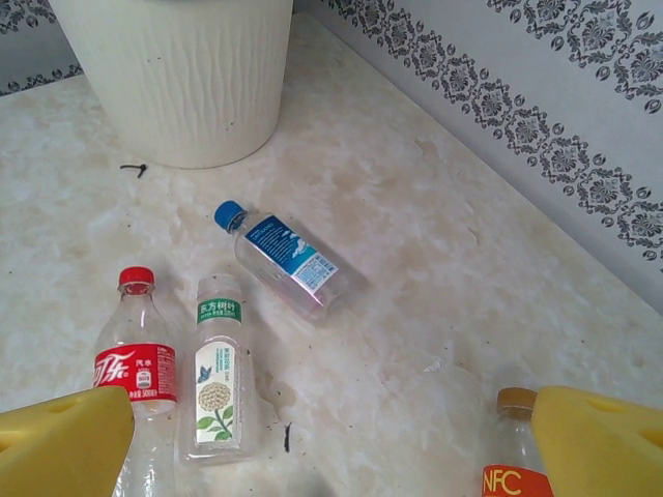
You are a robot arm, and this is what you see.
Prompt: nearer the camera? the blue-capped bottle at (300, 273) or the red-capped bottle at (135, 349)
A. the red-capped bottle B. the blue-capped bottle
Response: A

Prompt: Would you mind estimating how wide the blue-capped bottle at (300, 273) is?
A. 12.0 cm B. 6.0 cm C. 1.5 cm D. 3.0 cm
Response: B

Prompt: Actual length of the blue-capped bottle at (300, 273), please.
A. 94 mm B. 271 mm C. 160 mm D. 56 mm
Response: C

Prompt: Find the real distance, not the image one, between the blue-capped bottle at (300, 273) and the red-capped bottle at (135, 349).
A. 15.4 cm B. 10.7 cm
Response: A

